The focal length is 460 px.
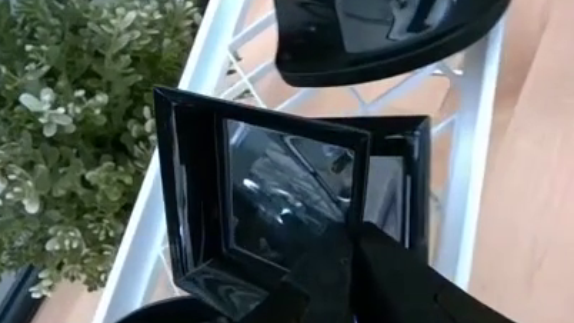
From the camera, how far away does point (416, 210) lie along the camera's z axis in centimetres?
13.1

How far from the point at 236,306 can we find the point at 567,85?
29.8cm

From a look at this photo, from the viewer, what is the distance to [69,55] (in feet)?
0.718

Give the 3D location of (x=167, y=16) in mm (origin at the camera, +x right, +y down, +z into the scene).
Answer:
(-61, -74, 238)

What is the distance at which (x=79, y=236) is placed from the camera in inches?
8.67

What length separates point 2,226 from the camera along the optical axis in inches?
7.86

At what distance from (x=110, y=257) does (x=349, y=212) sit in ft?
0.520

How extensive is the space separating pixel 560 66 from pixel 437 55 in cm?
21.8

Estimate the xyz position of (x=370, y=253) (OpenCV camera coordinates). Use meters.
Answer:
(0.016, 0.018, 0.088)

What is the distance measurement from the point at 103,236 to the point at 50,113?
0.219 feet

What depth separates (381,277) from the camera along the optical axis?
0.252 feet

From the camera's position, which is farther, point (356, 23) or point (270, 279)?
point (356, 23)

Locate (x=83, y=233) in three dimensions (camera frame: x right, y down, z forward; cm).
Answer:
(-9.9, 3.5, 22.7)

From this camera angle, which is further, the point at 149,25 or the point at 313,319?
the point at 149,25

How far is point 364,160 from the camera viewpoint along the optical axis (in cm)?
10.3

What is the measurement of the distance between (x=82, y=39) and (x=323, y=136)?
16.3 cm

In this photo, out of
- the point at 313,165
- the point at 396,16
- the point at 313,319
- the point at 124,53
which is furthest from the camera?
the point at 124,53

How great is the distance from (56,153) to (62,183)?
15 millimetres

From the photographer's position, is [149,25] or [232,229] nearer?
[232,229]

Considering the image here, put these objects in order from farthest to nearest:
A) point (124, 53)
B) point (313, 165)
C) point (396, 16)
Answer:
1. point (124, 53)
2. point (396, 16)
3. point (313, 165)

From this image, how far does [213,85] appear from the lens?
222mm

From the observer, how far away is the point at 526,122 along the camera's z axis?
0.314 m

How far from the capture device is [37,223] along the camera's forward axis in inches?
8.12
